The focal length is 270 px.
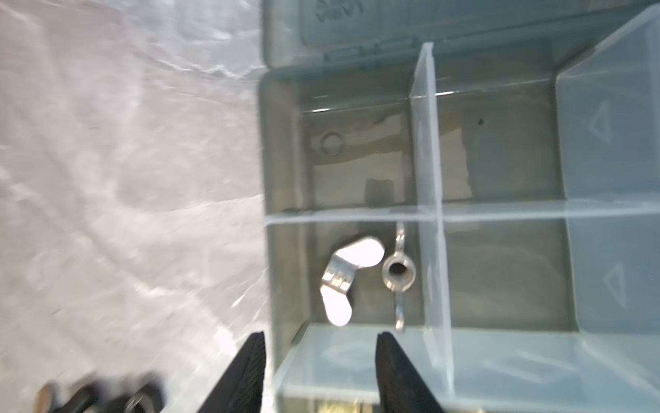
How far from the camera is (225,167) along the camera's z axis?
182mm

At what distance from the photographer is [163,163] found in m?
0.191

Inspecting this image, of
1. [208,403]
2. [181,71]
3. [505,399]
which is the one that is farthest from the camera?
[181,71]

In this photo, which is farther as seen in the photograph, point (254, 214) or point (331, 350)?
point (254, 214)

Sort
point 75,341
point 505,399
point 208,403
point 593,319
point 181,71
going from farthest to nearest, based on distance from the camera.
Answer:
point 75,341
point 181,71
point 593,319
point 505,399
point 208,403

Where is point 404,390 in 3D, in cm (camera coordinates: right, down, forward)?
(1.8, 4.2, 7.0)

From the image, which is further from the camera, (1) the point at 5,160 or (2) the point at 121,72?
(1) the point at 5,160

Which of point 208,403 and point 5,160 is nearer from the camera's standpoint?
point 208,403

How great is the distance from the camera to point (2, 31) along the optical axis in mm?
215

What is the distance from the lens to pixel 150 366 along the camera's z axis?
199 mm

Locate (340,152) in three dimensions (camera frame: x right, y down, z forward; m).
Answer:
(0.006, -0.031, 0.166)

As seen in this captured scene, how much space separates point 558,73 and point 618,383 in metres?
0.130

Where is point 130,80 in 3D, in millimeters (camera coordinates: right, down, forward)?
(-149, -88, 193)

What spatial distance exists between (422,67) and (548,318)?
0.139 m

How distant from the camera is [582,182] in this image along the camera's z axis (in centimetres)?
13.3

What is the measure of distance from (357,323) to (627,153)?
0.466ft

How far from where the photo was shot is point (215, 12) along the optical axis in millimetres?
179

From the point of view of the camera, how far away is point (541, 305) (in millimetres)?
150

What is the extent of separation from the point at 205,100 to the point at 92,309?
0.573 feet

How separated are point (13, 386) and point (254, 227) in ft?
0.836

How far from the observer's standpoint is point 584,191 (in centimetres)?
13.2

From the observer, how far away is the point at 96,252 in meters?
0.204

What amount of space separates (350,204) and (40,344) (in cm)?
27.6
